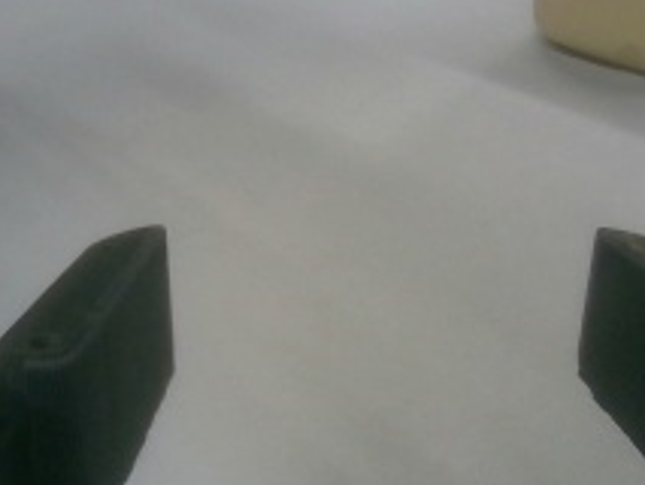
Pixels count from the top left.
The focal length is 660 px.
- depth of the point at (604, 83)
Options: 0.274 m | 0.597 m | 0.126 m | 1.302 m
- 0.274 m
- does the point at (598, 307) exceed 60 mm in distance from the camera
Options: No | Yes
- Yes
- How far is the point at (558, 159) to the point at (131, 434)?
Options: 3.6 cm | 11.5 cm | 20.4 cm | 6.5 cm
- 20.4 cm
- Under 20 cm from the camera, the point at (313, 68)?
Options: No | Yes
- No
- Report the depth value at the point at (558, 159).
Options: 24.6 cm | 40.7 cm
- 24.6 cm
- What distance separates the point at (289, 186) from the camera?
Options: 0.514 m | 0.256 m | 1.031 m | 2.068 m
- 0.256 m
